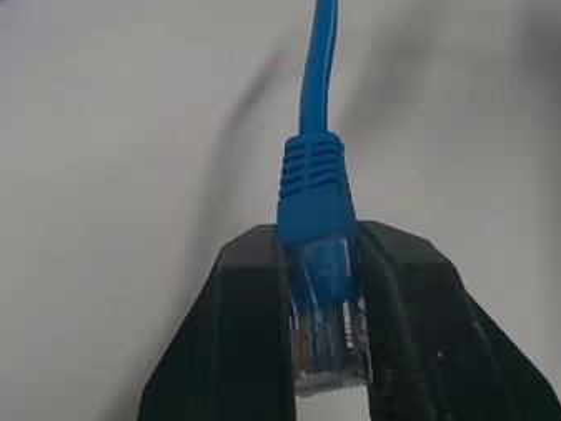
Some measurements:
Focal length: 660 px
Question: Say which is nearer to the lens: pixel x=543, y=163 or pixel x=511, y=390.
Answer: pixel x=511, y=390

Question: How much distance separates the camera from pixel x=250, y=132 in cm? Just the number.
Answer: 19.8

Question: Distance of pixel x=431, y=255 from the lens in cm? Just the number.
Answer: 8.1

Question: Determine the distance from pixel x=212, y=310 to pixel x=431, y=255. Report lengths in cm. Just the number.
Answer: 2.8

Question: quick check: pixel x=325, y=205 or pixel x=212, y=310 closer to cam?
Answer: pixel x=212, y=310

